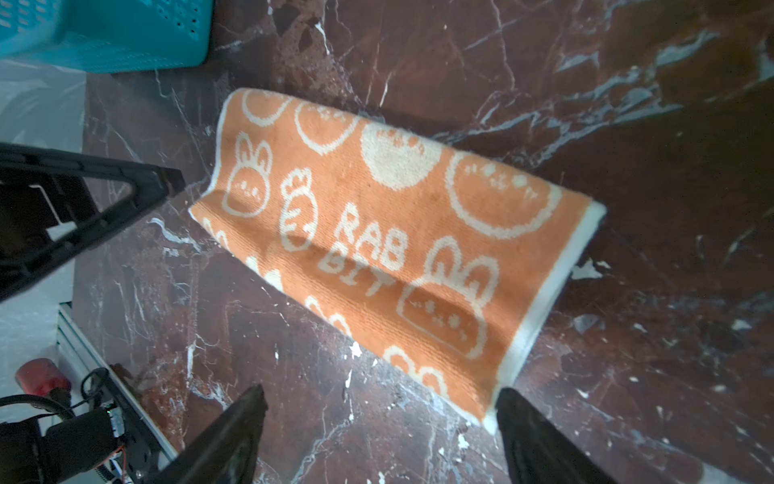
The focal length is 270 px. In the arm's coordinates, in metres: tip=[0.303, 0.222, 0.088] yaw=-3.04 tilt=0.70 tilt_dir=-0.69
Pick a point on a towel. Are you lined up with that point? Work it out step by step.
Towel: pixel (398, 234)
Spot straight below the gripper: (419, 355)
Error right in the image ≈ -0.019 m
Error up in the image ≈ 0.055 m
Image right, in the arm's axes = (cos(yaw), sin(yaw)) = (cos(-3.04), sin(-3.04)) = (-0.995, -0.101)
Image up, in the arm's axes = (-sin(yaw), cos(yaw)) = (0.101, -0.995)
Move = error right · image right + error up · image up = -0.019 · (-0.995, -0.101) + 0.055 · (0.101, -0.995) = (0.024, -0.053) m
Goal = tip + move = (0.303, 0.222) + (0.024, -0.053) = (0.327, 0.169) m
Length of the move = √(0.024² + (-0.053)²) = 0.058 m
Lined up (within 0.02 m)? 0.058 ≥ 0.02, so no
